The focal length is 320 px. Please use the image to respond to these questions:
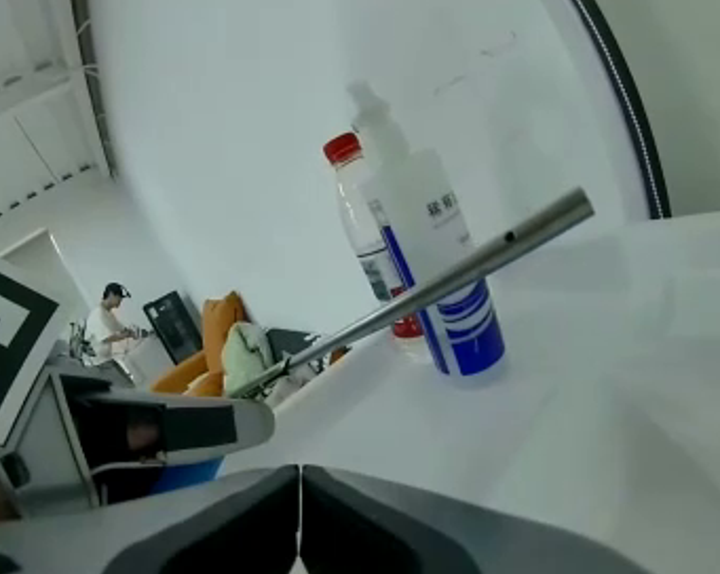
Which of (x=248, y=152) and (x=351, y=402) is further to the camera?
(x=248, y=152)

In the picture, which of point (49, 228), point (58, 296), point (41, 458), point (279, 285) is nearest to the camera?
point (41, 458)

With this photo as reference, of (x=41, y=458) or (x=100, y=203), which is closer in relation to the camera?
(x=41, y=458)

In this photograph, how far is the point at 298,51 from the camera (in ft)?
1.45

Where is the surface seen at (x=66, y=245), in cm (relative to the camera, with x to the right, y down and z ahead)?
(-335.8, -55.1, 275.9)

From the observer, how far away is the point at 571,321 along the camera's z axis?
26.1 cm

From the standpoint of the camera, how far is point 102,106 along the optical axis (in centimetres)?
200.6

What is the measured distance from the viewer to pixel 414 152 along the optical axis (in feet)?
0.70

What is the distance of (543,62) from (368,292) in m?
0.48

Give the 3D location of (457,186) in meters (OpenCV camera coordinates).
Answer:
(0.119, -0.121, 0.382)

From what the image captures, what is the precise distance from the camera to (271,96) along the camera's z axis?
547mm

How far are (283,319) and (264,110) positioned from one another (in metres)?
0.71

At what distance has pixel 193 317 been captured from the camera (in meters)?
3.07

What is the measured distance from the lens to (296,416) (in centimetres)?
28.8

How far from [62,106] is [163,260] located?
6.380 ft

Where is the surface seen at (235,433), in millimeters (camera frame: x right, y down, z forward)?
(-63, 76, 146)

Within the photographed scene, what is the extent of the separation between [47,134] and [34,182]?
2.931 ft

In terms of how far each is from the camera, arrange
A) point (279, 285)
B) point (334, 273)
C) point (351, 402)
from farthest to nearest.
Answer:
point (279, 285) → point (334, 273) → point (351, 402)

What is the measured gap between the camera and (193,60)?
0.68m

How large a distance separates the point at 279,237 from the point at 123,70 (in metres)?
1.39

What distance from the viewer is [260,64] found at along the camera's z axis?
51.7 centimetres

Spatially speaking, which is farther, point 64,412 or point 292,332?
point 292,332

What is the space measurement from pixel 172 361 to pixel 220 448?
3.48 m
